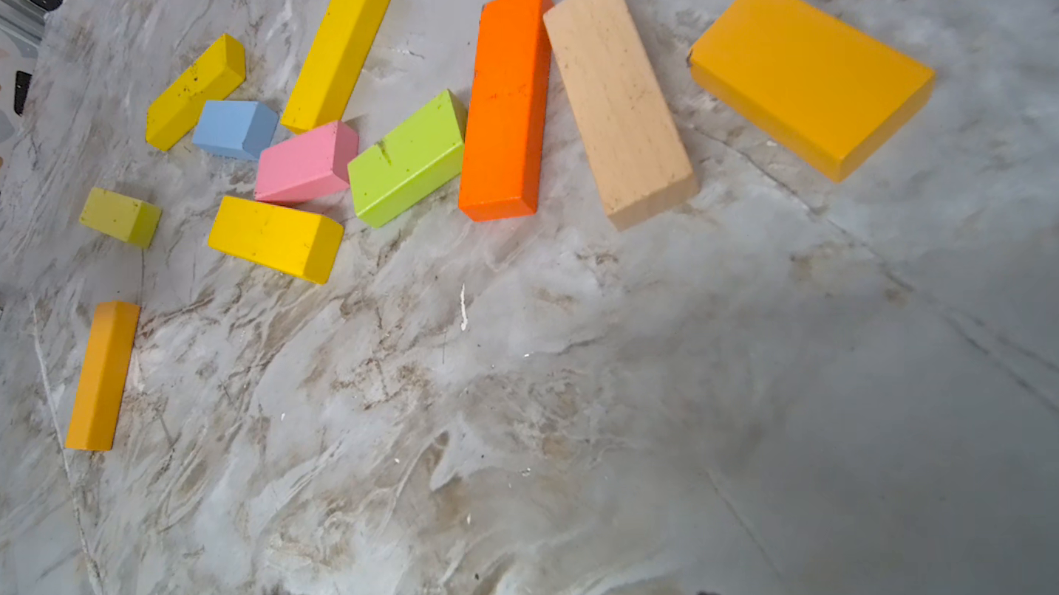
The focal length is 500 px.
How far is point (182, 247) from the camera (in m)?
0.325
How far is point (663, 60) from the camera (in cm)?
18.2
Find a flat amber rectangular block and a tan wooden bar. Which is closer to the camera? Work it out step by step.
Flat amber rectangular block: pixel (808, 77), depth: about 14.3 cm
Tan wooden bar: pixel (622, 100), depth: about 17.0 cm
Depths: 14.3 < 17.0
Closer to the camera: flat amber rectangular block
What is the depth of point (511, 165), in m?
0.189
